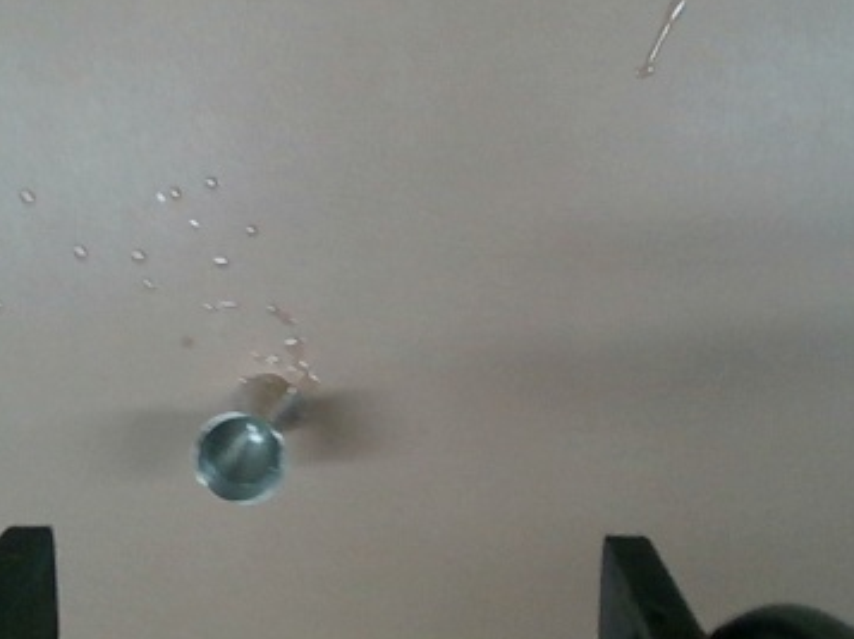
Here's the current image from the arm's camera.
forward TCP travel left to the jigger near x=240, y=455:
34 cm
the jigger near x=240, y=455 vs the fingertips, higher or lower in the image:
Higher
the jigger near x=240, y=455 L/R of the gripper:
Left
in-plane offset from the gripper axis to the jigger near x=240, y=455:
Left by 7 cm, down by 9 cm
